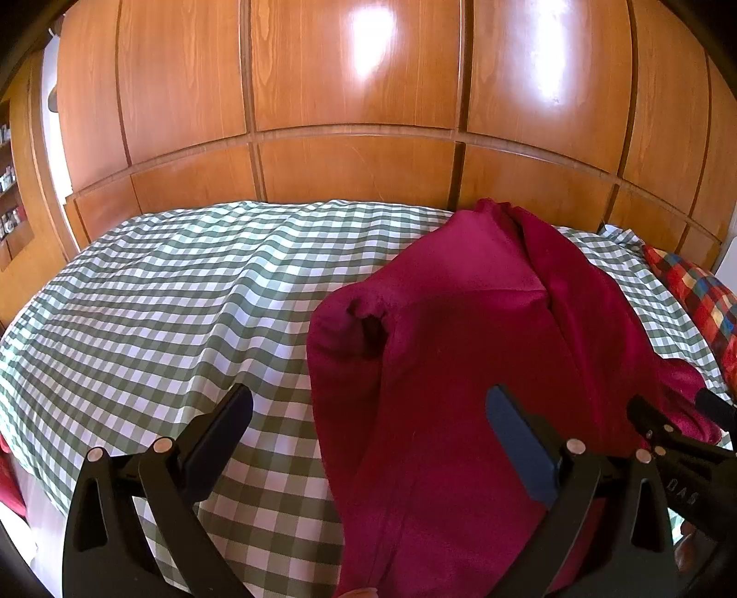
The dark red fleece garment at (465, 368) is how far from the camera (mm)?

185 millimeters.

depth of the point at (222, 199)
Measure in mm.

About 573 millimeters.

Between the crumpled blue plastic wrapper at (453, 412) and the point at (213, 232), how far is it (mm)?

I'd need a view that shows the crumpled blue plastic wrapper, and this one doesn't.

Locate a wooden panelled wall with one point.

(359, 115)

